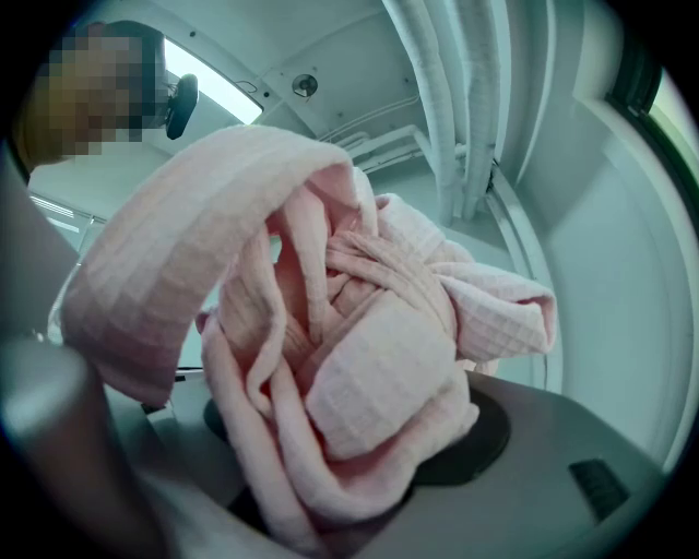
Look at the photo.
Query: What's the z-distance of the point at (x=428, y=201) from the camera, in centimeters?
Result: That's 115.1 cm.
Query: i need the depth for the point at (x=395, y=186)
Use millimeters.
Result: Maybe 1312 mm.
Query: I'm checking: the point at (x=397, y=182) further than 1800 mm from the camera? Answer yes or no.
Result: no
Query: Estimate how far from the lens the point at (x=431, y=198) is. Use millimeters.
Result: About 1138 mm.
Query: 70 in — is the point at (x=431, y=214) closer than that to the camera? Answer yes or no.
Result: yes
